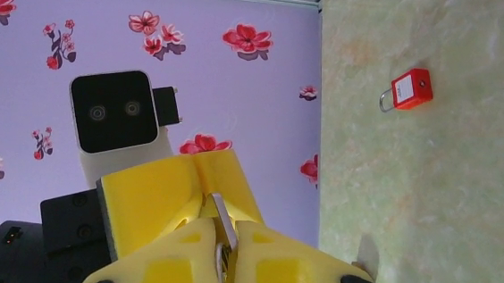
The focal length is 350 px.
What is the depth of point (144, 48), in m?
0.786
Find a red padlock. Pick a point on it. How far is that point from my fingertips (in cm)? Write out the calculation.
Where the fingertips would meet: at (227, 238), depth ≈ 9.3 cm
Red padlock: at (411, 88), depth ≈ 41.2 cm
Ahead = object depth − fingertip depth = 41.2 − 9.3 = 31.9 cm
Right of the fingertips ≈ 22.6 cm
Down from the fingertips ≈ -5.3 cm
Straight-line distance = √(ahead² + right² + down²) = √(31.9² + 22.6² + (-5.3)²) = 39.5 cm
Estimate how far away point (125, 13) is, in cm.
79.1
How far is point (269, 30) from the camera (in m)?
0.833
